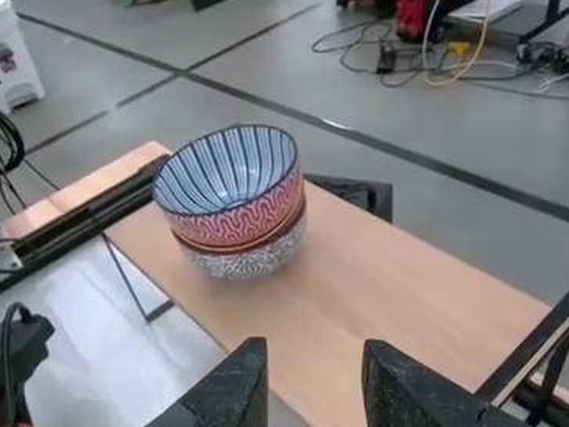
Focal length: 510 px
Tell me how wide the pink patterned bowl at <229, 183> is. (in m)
0.115 metres
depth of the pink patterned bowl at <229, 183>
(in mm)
455 millimetres
